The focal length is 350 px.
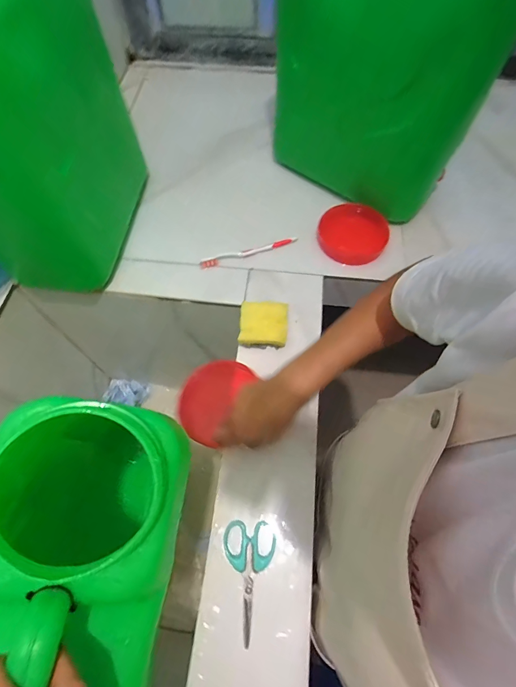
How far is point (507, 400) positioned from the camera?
19.6 cm

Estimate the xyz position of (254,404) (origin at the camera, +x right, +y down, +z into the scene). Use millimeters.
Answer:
(-4, 71, 407)

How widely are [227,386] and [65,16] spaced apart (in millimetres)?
499

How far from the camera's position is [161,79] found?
0.903 metres

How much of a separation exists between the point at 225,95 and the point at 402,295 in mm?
861

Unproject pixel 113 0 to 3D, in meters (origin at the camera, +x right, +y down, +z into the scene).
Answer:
(-0.318, -0.757, 0.769)

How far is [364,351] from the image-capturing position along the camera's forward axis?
1.285ft

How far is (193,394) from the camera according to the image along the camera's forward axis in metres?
0.512

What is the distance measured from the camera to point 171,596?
0.734 metres

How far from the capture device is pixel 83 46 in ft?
1.460

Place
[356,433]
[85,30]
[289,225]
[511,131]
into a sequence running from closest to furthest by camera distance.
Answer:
[356,433] → [85,30] → [289,225] → [511,131]

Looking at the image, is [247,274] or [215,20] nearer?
[247,274]

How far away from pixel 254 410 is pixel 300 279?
274 millimetres

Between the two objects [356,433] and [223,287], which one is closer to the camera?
[356,433]

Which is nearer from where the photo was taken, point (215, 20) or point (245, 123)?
point (215, 20)

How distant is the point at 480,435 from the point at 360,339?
19.6 cm

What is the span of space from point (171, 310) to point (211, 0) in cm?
70.6

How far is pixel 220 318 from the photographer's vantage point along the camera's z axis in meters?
0.607

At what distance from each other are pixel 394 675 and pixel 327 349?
27.2 centimetres

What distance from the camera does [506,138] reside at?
90.6 centimetres

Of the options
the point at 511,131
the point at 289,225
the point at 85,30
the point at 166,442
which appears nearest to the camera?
the point at 166,442

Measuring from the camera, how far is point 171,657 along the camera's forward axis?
0.630m

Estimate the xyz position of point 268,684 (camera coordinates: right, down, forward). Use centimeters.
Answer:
(1.1, 36.7, 37.5)
